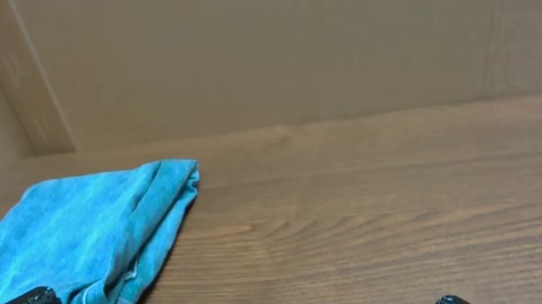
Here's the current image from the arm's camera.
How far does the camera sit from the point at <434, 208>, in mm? Approximately 384 mm.
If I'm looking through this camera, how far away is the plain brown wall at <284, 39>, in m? I'd say 0.57 m.
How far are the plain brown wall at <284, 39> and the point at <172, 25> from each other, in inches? ~6 in
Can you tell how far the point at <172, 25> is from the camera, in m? The camera is 0.57 m from the point at <172, 25>.
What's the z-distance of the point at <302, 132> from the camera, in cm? It's roughly 59 cm from the lens.
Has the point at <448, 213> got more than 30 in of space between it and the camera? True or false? false
